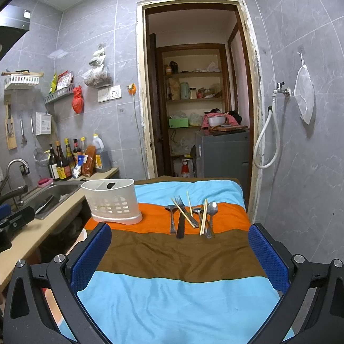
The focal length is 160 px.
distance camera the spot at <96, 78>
about 81.0 cm

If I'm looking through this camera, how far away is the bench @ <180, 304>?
about 21.5 cm

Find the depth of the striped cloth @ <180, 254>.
about 34.1 cm

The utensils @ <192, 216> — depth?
about 49.3 cm

